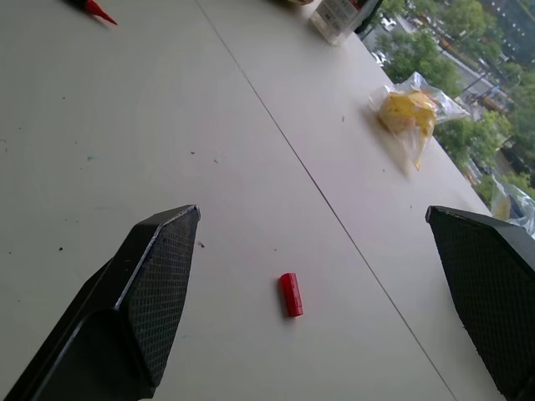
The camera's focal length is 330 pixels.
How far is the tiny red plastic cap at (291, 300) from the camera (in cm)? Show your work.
Real size: about 2.8 cm
Endpoints: (286, 273), (294, 317)
Apparent size = sqrt((294 - 286)^2 + (317 - 273)^2) = 45 px
Distance = focal length * real size / apparent size = 330 * 2.8 / 45 = 20.5 cm
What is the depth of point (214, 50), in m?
0.33
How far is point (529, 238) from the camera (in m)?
0.07
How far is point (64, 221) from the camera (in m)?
0.16
